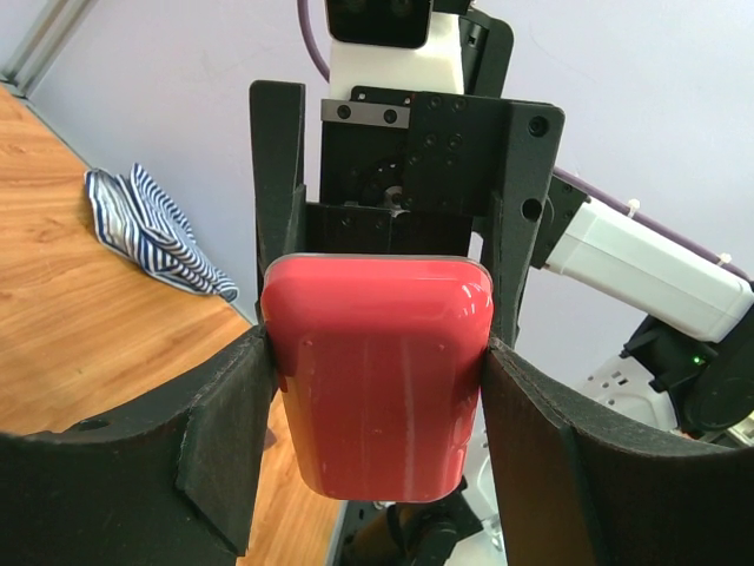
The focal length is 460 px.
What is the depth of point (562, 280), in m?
0.689
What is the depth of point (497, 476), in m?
0.120
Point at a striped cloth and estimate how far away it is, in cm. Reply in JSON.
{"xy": [139, 223], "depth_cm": 56.3}
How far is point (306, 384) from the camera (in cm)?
13.0
